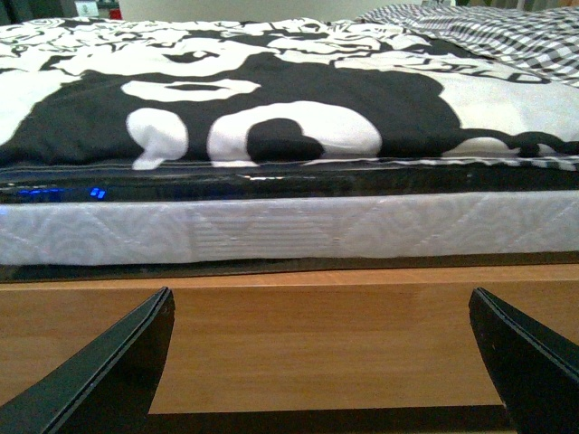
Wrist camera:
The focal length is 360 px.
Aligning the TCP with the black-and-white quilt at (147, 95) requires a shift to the left.
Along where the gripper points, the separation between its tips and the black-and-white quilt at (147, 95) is twenty-three centimetres.
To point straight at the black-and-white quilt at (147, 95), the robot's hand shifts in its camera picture up.
